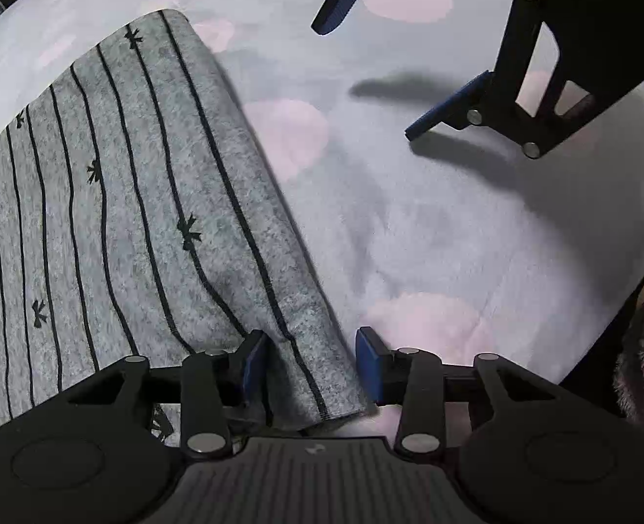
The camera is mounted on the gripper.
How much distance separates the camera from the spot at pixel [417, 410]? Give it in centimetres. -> 7.3 centimetres
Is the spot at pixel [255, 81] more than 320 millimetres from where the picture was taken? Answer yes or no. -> No
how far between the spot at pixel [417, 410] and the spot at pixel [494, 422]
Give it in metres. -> 0.017 metres
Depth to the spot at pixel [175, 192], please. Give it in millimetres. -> 199 millimetres
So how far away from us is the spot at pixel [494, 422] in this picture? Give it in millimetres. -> 62 millimetres
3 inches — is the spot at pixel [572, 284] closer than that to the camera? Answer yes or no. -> No
